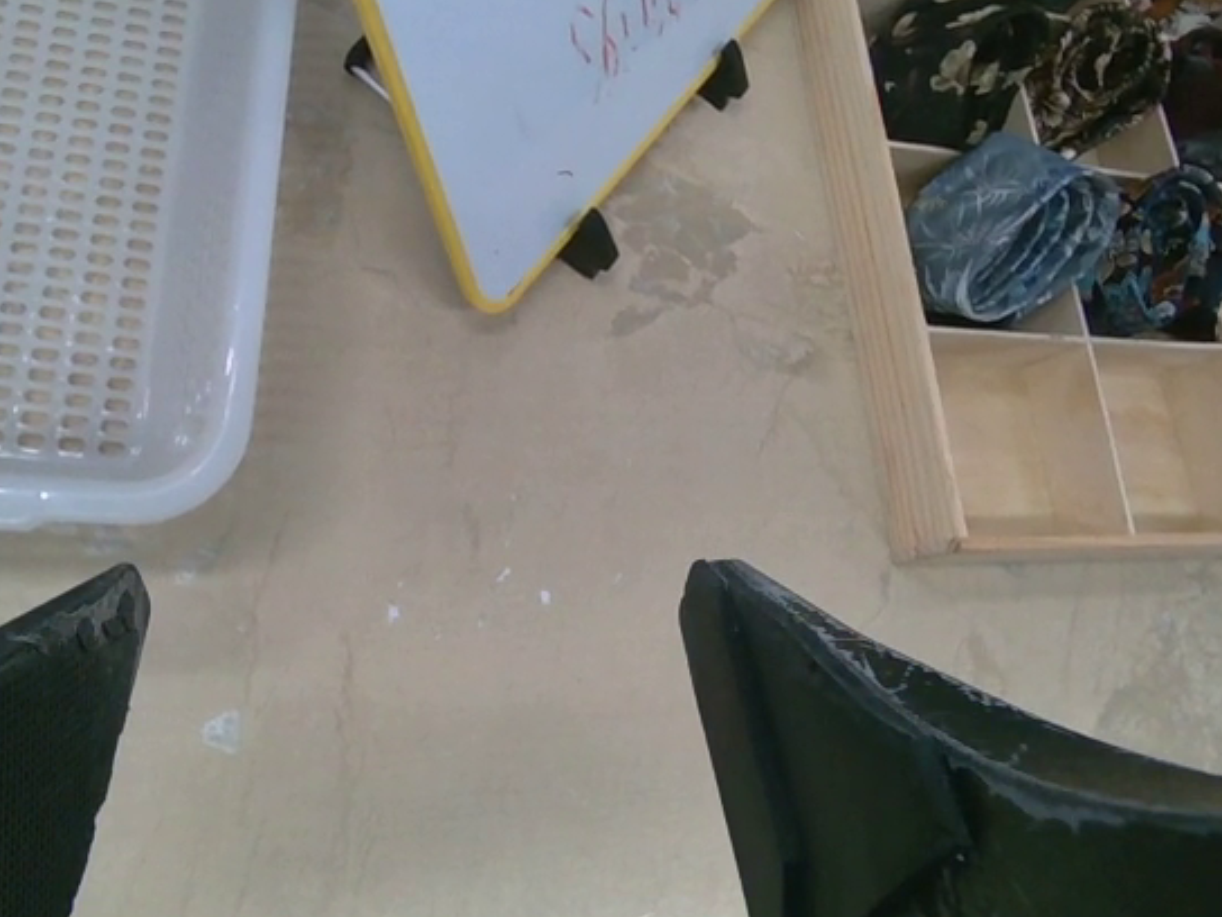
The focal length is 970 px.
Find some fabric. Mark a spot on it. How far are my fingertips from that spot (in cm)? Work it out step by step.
Where the fingertips would meet: pixel (433, 584), depth ≈ 14.8 cm
Fabric: pixel (1014, 214), depth ≈ 48.2 cm
Forward = object depth - fingertip depth = 48.2 - 14.8 = 33.4 cm
Right of the fingertips ≈ 27.4 cm
Down from the fingertips ≈ -12.8 cm
Straight-line distance = √(forward² + right² + down²) = √(33.4² + 27.4² + (-12.8)²) = 45.1 cm
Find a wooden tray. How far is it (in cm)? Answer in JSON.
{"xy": [1074, 443], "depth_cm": 52.5}
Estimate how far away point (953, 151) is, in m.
0.532
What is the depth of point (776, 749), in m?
0.120
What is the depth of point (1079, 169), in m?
0.481
